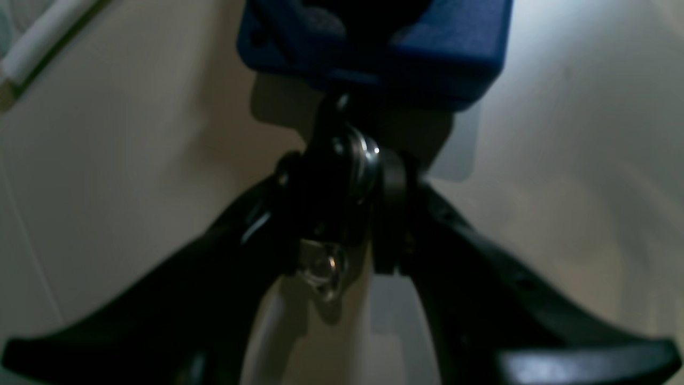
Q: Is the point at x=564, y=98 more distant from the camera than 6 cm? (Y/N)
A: Y.
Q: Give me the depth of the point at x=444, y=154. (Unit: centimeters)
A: 12.7 cm.
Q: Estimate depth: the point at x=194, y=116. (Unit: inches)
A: 5.1 in.
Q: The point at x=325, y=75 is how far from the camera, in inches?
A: 4.3 in.
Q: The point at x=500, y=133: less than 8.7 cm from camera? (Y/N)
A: N.
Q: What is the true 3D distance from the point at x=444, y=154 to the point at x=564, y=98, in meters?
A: 0.062 m.
